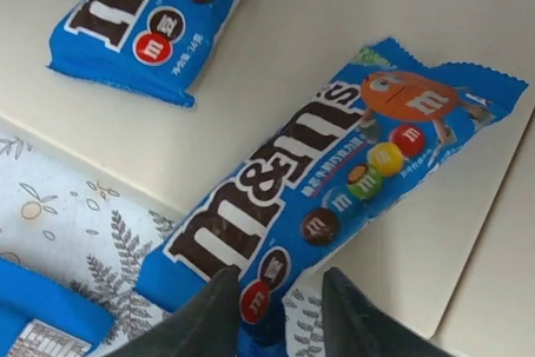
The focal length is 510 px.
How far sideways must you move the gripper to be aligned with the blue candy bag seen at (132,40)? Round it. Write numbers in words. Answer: left five centimetres
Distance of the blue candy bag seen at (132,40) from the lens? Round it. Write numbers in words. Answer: eighteen centimetres
